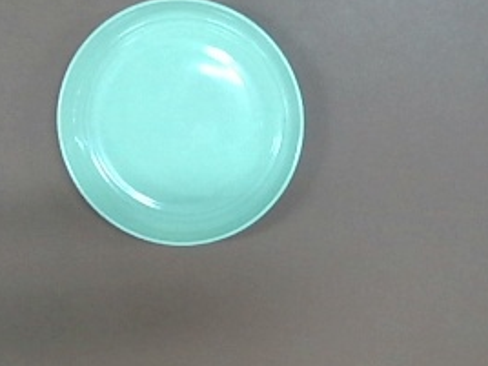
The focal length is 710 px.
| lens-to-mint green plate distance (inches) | 23.0 |
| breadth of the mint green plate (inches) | 7.8 |
